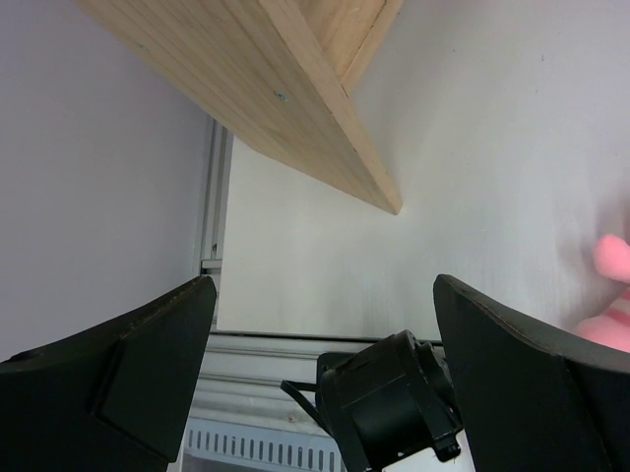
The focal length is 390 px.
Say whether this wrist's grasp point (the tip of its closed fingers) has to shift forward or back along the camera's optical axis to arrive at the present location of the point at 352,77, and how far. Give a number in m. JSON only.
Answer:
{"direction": "forward", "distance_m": 0.056}

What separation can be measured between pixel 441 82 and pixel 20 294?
44.5 centimetres

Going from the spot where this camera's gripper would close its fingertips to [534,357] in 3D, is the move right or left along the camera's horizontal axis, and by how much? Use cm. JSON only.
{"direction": "right", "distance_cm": 4.2}

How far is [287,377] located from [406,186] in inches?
9.09

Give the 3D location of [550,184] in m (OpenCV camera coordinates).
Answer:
(0.211, -0.048, 0.348)

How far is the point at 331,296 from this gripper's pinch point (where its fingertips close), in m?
0.254

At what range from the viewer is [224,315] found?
438mm

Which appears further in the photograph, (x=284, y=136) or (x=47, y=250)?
(x=47, y=250)

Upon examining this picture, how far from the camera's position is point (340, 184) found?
0.386 m

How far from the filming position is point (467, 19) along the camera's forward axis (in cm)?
40.9

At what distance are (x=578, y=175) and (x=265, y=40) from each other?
0.314 m

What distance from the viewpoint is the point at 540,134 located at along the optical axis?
35.9 cm

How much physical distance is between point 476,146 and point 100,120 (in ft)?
1.258

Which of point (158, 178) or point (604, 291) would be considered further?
point (158, 178)

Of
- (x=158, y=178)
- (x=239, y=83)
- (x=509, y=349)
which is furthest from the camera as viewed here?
(x=158, y=178)

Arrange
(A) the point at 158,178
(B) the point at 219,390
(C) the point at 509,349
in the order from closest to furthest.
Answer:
(C) the point at 509,349 → (B) the point at 219,390 → (A) the point at 158,178

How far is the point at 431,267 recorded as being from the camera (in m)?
0.370

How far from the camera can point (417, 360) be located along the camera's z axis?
0.232m

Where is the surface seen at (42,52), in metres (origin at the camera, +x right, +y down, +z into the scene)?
(-0.250, -0.166, 0.343)

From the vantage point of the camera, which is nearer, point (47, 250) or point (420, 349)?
point (420, 349)

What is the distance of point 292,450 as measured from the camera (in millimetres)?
372

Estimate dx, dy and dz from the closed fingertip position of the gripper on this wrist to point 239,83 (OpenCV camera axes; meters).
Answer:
(-0.050, -0.113, 0.084)

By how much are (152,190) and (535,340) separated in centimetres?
45.0

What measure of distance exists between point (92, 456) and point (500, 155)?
38.6 cm

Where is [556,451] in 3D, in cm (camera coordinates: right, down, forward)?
(4.4, 4.1, 7.1)

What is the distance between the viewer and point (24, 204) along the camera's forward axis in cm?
32.4

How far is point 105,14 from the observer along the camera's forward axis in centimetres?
23.4
